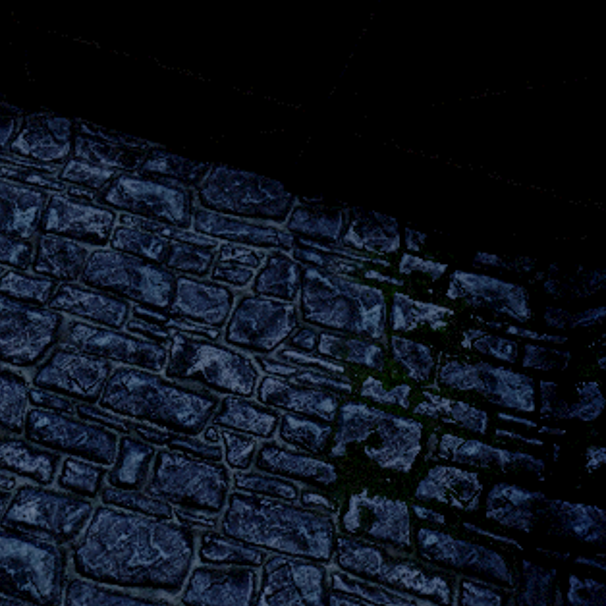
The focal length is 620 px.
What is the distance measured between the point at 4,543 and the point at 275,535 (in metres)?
2.25

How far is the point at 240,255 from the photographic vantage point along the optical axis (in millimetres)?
6076

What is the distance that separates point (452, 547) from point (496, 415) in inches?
49.2

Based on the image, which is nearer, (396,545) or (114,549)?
(114,549)

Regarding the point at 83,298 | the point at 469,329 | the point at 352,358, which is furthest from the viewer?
the point at 469,329

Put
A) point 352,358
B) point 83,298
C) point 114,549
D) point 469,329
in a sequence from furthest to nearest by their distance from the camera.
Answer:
1. point 469,329
2. point 352,358
3. point 83,298
4. point 114,549

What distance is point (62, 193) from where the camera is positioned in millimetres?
5764

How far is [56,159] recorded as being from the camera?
5.84 m

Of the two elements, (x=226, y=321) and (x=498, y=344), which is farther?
(x=498, y=344)

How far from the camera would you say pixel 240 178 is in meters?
6.30

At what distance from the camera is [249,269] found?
607cm

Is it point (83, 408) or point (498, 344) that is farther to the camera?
point (498, 344)

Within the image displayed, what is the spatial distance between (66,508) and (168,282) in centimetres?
217

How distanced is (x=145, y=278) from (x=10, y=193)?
160 centimetres

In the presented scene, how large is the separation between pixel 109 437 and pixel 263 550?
1.61 metres

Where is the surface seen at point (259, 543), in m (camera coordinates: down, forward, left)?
(2.01, 5.44, 0.41)

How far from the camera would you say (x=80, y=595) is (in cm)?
495

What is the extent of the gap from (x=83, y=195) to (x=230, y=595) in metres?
3.82

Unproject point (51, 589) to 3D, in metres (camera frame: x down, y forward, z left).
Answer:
(2.30, 4.90, 2.04)

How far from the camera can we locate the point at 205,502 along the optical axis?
540 cm

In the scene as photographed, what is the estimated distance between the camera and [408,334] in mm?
6306

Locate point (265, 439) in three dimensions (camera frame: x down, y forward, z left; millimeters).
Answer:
(1198, 5676, 371)

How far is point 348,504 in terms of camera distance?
5.73 meters
